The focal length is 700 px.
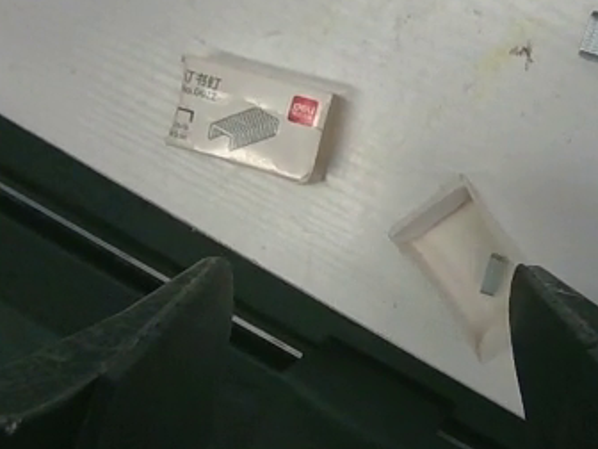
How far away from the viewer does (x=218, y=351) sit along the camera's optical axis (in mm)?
142

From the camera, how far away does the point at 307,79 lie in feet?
0.768

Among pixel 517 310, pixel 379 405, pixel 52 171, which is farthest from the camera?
pixel 52 171

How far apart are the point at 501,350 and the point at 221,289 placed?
12.4 cm

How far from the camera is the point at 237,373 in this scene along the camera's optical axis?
0.871 feet

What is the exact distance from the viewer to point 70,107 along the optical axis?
0.264 meters

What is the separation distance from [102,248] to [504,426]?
0.526 ft

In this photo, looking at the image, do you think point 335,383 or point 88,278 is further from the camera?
point 88,278

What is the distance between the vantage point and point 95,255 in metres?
0.276

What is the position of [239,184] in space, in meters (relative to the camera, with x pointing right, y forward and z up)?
(-0.020, 0.249, 0.014)

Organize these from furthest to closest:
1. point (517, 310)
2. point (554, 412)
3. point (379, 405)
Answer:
1. point (379, 405)
2. point (517, 310)
3. point (554, 412)

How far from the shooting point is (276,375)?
26.1cm

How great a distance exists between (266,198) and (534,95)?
0.319 feet

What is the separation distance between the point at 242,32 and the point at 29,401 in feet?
0.595

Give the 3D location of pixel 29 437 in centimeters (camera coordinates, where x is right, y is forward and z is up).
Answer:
(-2.4, 6.8, -1.9)

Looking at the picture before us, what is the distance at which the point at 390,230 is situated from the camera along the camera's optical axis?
23.5 cm

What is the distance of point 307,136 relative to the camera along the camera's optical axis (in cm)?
21.9

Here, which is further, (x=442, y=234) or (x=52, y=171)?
(x=52, y=171)

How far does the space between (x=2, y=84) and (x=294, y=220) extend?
0.122 m

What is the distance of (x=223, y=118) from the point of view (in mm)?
226

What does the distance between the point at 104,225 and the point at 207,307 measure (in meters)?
0.151

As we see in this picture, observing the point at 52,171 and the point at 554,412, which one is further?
the point at 52,171

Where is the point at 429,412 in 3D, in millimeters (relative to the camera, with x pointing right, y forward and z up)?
(46, 247, -66)
